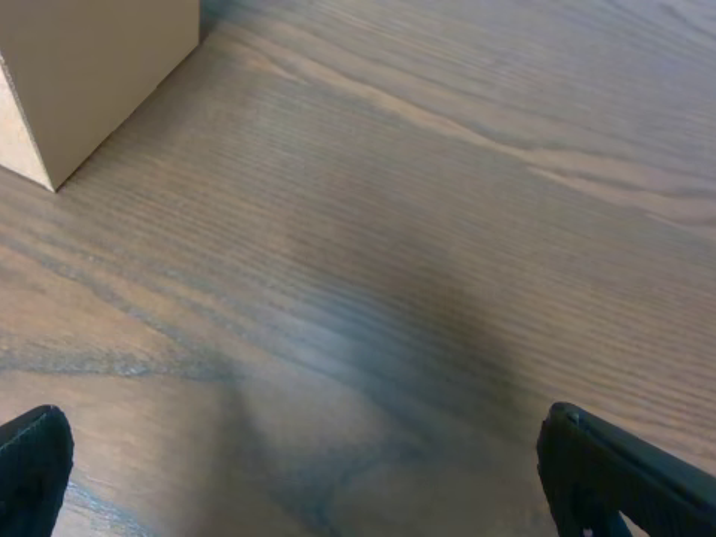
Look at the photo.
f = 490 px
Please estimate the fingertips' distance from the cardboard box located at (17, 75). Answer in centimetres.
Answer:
16.5 centimetres
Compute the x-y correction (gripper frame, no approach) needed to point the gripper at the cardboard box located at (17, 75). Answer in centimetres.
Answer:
10.3 centimetres to the left, 6.2 centimetres up
